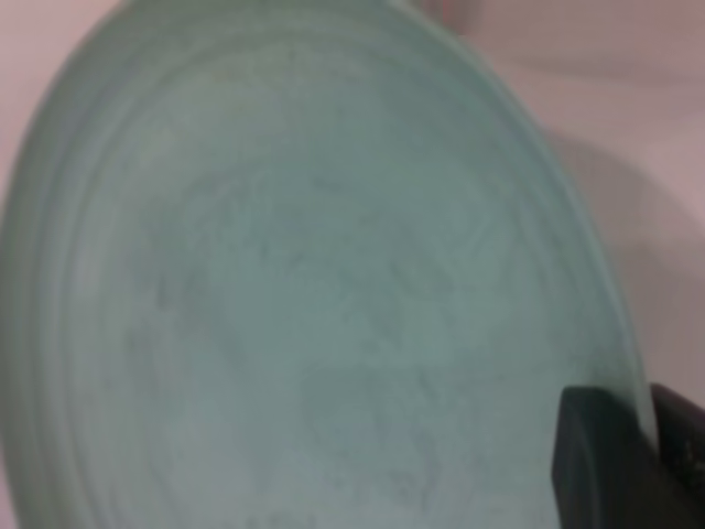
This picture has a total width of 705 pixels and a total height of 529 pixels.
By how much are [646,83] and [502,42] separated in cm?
5.9

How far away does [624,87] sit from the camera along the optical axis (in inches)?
9.47

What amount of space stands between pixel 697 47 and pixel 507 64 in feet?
0.22

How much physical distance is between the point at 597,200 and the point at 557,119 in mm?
35

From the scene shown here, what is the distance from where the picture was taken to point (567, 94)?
252 mm

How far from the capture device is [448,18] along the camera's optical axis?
283mm

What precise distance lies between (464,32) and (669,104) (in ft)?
0.29

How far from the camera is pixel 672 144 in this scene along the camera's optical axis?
0.23 metres

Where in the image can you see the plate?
[308,299]

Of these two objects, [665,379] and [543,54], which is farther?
[543,54]

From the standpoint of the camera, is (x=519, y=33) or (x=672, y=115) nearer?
(x=672, y=115)

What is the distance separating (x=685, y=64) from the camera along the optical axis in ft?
0.75

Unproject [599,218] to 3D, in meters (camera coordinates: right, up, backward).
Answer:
(0.090, 0.018, -0.241)

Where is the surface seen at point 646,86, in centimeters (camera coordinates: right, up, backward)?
(10.5, 6.4, -23.6)

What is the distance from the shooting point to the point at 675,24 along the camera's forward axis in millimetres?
232

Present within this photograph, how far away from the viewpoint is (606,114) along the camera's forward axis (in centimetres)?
24.3

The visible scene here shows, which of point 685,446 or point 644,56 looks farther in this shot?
point 644,56

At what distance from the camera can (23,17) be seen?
0.42m
